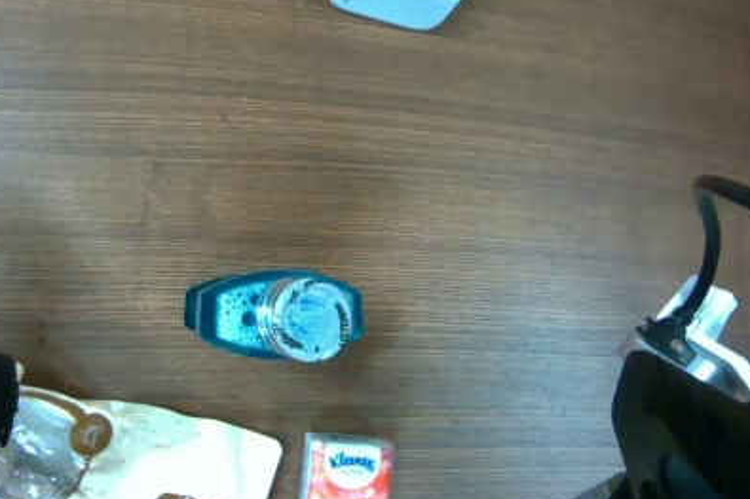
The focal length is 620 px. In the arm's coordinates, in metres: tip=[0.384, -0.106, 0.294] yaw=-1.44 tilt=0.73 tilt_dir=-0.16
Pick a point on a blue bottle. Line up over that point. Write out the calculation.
Blue bottle: pixel (283, 312)
Going straight down, the gripper lands at: (182, 333)
Error right in the picture: about 0.025 m
Error up in the picture: about 0.012 m
Picture right, in the arm's axes = (cos(yaw), sin(yaw)) = (cos(-1.44), sin(-1.44)) = (0.130, -0.991)
Picture up, in the arm's axes = (-sin(yaw), cos(yaw)) = (0.991, 0.130)
Move = error right * picture right + error up * picture up = 0.025 * (0.130, -0.991) + 0.012 * (0.991, 0.130) = (0.015, -0.023) m
Goal = tip + move = (0.384, -0.106) + (0.015, -0.023) = (0.399, -0.129) m
Length of the move = sqrt(0.015^2 + (-0.023)^2) = 0.027 m
Lined up before moving (within 0.02 m)? 0.027 >= 0.02, so no
